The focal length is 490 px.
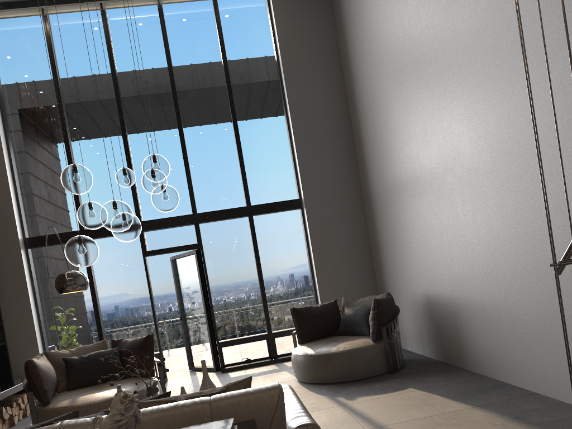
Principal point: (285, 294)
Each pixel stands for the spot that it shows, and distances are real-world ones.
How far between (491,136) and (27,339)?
6.64m

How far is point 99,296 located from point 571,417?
6.47m

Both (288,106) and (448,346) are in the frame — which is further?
(288,106)

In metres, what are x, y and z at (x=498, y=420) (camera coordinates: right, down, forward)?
(1.56, 0.93, 3.58)

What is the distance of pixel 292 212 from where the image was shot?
794cm

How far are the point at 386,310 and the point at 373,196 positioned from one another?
7.48 ft

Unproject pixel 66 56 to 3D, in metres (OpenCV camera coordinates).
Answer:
(-3.36, -3.63, 7.48)

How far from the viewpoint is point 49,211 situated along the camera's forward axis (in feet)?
24.5

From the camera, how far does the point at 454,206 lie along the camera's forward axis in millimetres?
4941

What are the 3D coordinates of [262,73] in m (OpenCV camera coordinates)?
(-0.38, -3.55, 7.86)

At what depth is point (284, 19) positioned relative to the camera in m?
7.63

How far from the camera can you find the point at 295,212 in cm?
794

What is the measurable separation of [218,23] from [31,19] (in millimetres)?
2816

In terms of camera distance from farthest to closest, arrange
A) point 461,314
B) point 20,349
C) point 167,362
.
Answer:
1. point 167,362
2. point 20,349
3. point 461,314

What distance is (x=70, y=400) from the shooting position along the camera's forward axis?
5.03 metres

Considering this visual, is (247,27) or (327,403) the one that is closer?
(327,403)

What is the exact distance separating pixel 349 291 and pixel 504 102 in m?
4.25

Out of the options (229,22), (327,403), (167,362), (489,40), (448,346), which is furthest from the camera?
(167,362)

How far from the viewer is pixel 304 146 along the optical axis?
768cm

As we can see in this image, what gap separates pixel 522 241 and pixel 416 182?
204 cm

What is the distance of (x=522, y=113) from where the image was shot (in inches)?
145

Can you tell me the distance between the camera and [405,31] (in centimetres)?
538

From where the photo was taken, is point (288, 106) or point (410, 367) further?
point (288, 106)
